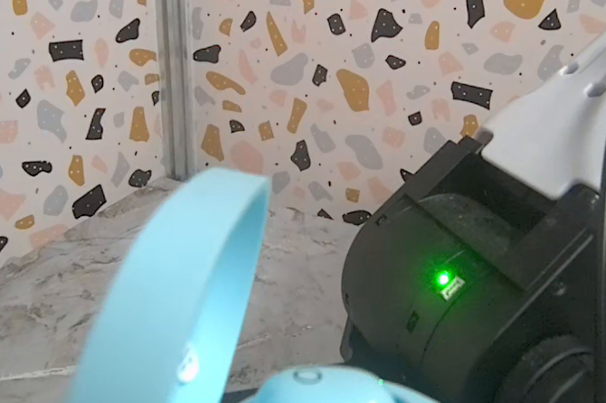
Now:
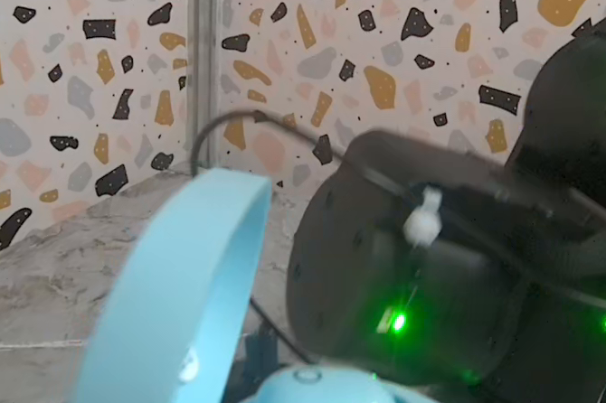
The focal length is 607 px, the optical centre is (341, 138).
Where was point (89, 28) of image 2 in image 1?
[56, 50]
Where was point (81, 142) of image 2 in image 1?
[55, 165]
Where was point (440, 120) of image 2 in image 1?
[414, 119]
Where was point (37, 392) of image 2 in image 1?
out of view
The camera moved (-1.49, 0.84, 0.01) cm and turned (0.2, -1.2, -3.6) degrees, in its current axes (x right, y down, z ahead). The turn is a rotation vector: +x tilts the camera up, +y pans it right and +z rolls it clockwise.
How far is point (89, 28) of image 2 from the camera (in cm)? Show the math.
Match in image 1: (56, 50)
Lens distortion: small, but non-square pixels can throw off triangulation
Estimated depth ≈ 72.3 cm
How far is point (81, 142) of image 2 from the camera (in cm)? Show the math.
Match in image 1: (55, 165)
Lens distortion: small
With the camera's turn undone = (55, 165) rotated by (-0.2, 1.2, 3.6) degrees = (69, 149)
Shift in x = 69 - 81 = -12 px
Pixels from centre = 69 - 341 = -272 px
Depth = (focal length * move right - pixels from centre * move ahead) / shift = (607 * (-1.49) - (-272) * 0.01) / (-12) = (-904.43 - (-2.72)) / (-12) = -901.71 / (-12) = 75.1 cm
